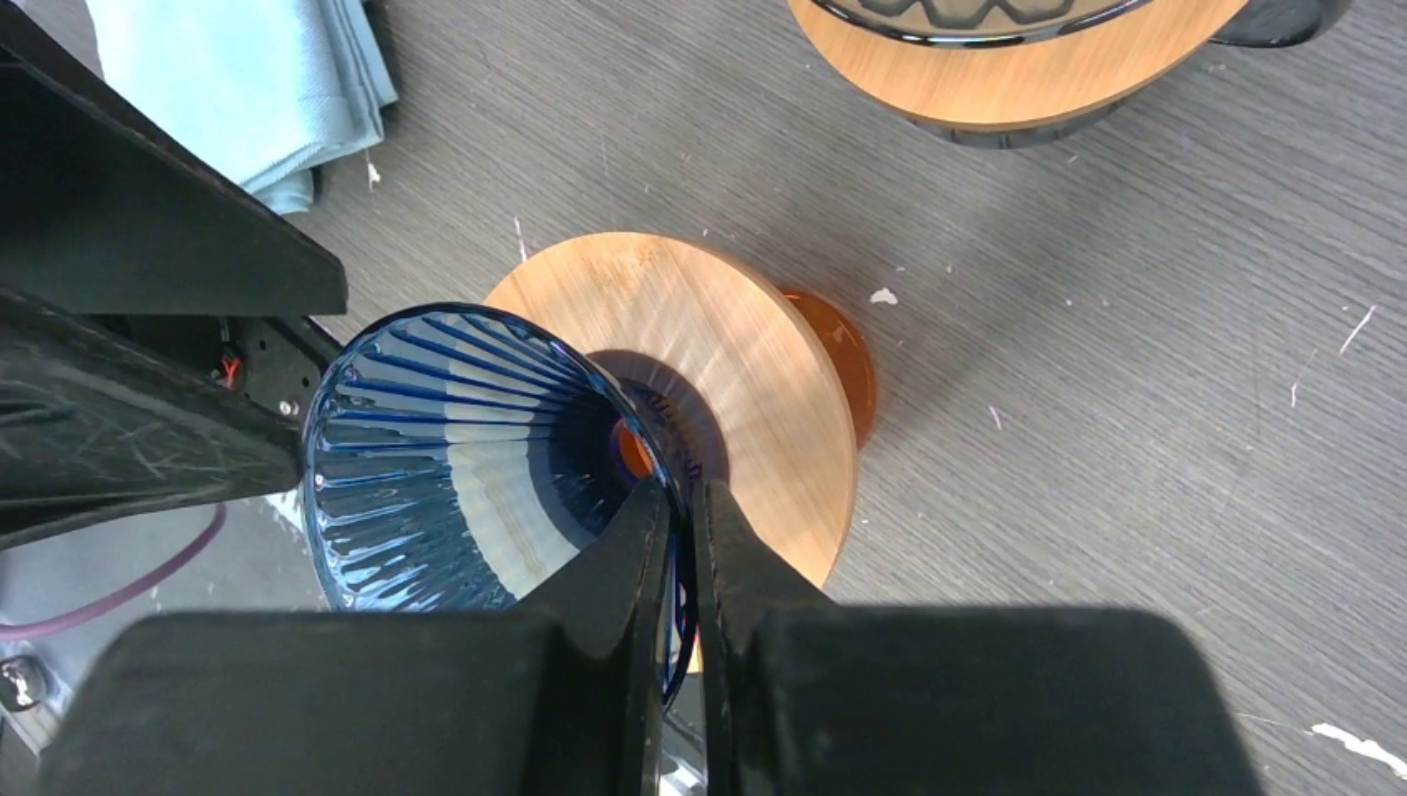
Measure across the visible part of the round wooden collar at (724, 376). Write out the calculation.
Real size ≈ 9.4 cm
Opposite edges: (566, 240), (853, 487)
Apparent size = √((853 - 566)² + (487 - 240)²) = 379 px
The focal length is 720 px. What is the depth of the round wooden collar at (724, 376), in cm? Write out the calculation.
Depth = focal length · real size / apparent size = 720 · 9.4 / 379 = 17.9 cm
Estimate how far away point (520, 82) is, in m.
0.339
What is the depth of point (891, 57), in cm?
17.6
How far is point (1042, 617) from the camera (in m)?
0.034
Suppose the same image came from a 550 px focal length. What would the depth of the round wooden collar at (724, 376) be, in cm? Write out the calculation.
Depth = focal length · real size / apparent size = 550 · 9.4 / 379 = 13.6 cm
